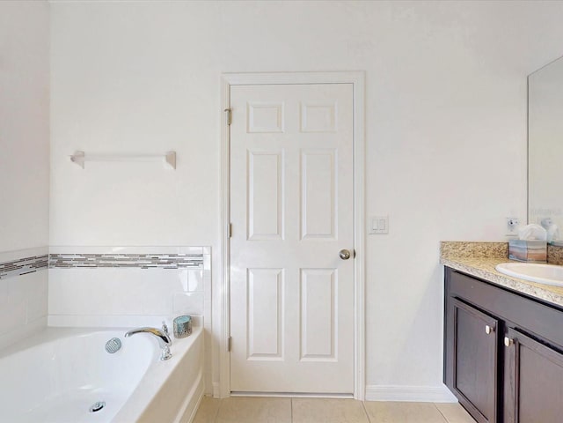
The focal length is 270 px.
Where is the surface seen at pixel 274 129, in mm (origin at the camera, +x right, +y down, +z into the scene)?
(-49, -533, 1782)

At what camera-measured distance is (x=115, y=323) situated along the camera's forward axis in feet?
5.90

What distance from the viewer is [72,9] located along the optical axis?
182 cm

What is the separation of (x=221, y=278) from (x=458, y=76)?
6.57ft

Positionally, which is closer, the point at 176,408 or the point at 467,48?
the point at 176,408

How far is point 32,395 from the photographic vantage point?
145 cm

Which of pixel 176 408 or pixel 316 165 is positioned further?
pixel 316 165

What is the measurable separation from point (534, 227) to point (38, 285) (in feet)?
10.1

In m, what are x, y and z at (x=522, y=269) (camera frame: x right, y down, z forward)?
(1.27, 0.30, 1.44)

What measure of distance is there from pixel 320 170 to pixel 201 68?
103 cm

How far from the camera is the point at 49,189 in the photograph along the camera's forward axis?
1.83 m

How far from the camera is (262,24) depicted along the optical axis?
1.77 metres

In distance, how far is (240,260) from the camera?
179 cm

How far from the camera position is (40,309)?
177cm

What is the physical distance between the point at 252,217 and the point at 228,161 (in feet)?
1.30

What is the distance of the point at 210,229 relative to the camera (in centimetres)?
180

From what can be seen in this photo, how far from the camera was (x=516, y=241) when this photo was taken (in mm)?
1632

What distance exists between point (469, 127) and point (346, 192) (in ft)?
2.89

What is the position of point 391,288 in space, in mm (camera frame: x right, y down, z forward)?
(708, 498, 1760)

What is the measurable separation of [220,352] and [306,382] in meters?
0.59

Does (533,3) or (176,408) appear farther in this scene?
(533,3)
